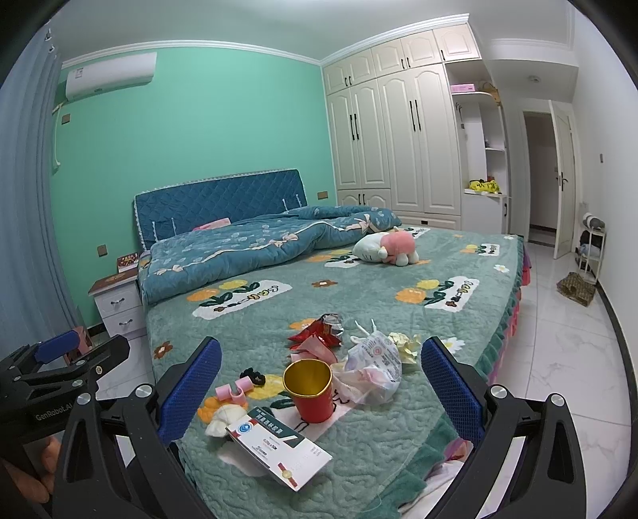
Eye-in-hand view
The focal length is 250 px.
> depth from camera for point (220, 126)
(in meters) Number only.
1.98
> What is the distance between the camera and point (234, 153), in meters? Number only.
2.16
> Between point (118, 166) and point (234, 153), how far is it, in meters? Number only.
1.16
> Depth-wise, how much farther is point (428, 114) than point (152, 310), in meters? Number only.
1.07
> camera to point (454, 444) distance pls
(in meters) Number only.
0.25
